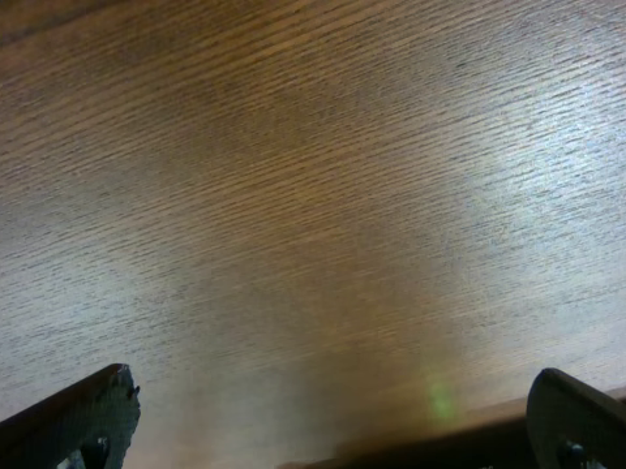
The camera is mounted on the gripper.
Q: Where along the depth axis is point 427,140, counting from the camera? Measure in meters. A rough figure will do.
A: 0.16 m
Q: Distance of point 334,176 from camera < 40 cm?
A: yes
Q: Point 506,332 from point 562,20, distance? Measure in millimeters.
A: 157 mm
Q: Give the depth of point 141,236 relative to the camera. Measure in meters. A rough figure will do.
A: 0.18 m
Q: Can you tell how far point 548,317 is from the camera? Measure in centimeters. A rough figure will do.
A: 22 cm
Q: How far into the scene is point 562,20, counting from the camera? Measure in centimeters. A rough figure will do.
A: 13 cm
